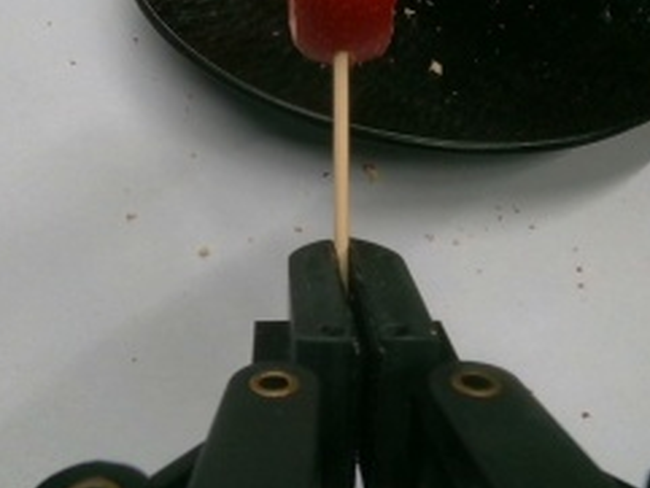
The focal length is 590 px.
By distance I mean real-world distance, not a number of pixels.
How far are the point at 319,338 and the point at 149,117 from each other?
0.129m

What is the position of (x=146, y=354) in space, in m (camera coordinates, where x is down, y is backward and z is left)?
(0.027, -0.139, 0.043)

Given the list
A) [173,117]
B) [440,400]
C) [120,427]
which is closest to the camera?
[440,400]

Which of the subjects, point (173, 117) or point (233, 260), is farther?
point (173, 117)

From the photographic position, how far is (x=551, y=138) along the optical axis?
6.43 inches

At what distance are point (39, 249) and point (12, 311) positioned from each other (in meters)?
0.019

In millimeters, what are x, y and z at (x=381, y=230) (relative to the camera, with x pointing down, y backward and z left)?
(-4, -167, -16)

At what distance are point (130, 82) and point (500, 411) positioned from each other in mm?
166

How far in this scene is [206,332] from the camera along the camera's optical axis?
5.66 inches

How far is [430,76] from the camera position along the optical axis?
0.189m

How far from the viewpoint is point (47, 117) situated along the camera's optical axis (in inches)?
6.99

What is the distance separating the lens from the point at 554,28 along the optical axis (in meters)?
0.213

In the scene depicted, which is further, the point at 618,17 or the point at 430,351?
the point at 618,17

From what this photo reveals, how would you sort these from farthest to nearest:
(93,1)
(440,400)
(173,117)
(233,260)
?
(93,1), (173,117), (233,260), (440,400)

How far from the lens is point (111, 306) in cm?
14.4

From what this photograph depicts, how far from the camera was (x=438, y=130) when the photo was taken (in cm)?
16.3

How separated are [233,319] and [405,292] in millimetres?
69

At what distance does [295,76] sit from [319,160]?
0.084ft

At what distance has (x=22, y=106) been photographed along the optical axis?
7.04 inches

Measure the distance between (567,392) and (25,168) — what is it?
0.159 m

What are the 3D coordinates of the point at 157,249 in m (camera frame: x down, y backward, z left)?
(0.001, -0.155, 0.045)

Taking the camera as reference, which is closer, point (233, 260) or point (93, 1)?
point (233, 260)

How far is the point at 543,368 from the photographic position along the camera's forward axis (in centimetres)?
15.0
